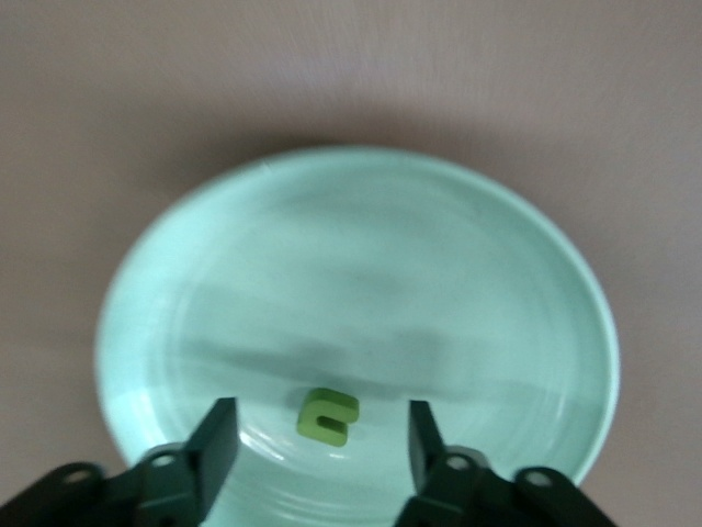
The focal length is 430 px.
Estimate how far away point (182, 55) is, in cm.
14.8
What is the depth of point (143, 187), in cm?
16.5
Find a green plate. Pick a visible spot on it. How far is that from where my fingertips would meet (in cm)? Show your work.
Where the fingertips would meet: at (325, 419), depth ≈ 16.4 cm
Green plate: at (381, 277), depth ≈ 16.9 cm
Ahead = object depth - fingertip depth = 16.9 - 16.4 = 0.5 cm
Right of the fingertips ≈ 2.2 cm
Down from the fingertips ≈ -5.5 cm
Total distance = sqrt(ahead^2 + right^2 + down^2) = sqrt(0.5^2 + 2.2^2 + (-5.5)^2) = 5.9 cm
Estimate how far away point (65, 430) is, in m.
0.209
